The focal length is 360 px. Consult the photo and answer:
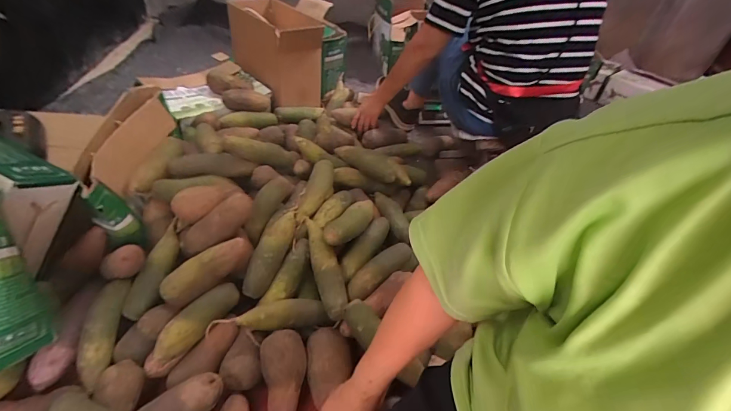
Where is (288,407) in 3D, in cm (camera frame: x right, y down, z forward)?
(-13.3, 34.7, 62.0)

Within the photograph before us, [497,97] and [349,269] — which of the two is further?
[497,97]

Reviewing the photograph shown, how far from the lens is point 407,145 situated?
1323 millimetres

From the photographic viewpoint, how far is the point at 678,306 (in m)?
0.156

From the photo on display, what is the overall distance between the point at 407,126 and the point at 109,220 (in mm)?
1022

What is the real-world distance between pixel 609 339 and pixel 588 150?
97 mm

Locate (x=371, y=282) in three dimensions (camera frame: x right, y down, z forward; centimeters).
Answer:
(1.2, 16.1, 75.2)

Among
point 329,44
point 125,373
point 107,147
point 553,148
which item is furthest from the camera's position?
point 329,44

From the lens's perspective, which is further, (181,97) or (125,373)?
(181,97)

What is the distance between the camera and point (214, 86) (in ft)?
4.063

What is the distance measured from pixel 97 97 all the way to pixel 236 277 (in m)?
1.194

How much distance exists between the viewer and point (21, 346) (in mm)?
527

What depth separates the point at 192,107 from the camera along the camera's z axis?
1.161m

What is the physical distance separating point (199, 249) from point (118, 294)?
16.6cm

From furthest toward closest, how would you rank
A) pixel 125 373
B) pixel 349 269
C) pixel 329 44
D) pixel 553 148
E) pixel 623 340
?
pixel 329 44
pixel 349 269
pixel 125 373
pixel 553 148
pixel 623 340

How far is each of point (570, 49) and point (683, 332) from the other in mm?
963

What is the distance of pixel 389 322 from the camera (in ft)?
1.412

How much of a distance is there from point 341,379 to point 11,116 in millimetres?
977

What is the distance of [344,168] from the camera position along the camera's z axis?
3.262 feet

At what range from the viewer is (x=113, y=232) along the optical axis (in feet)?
2.529

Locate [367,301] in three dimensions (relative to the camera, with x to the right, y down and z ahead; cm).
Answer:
(0.4, 19.2, 72.2)

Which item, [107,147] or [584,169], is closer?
[584,169]

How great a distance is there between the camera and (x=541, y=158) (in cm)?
21.8
